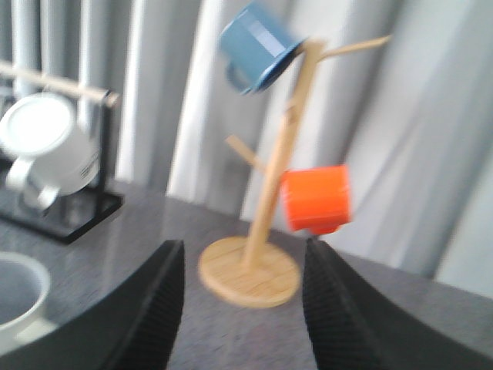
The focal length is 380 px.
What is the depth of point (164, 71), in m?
0.623
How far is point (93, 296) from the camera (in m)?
0.410
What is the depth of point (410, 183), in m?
0.539
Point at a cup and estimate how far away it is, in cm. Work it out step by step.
Pixel: (259, 46)
Opposite edges: (228, 79), (279, 20)
Apparent span = sqrt((279 - 228)^2 + (79 - 20)^2) = 78 px
True span: about 8.5 cm
Distance = focal length * true span / apparent span = 380 * 8.5 / 78 = 41.4 cm
